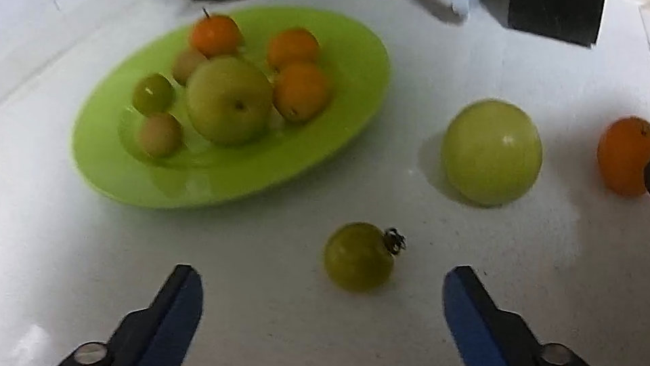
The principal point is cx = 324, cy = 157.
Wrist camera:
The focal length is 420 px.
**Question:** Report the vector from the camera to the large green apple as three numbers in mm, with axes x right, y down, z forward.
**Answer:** (74, -4, 171)

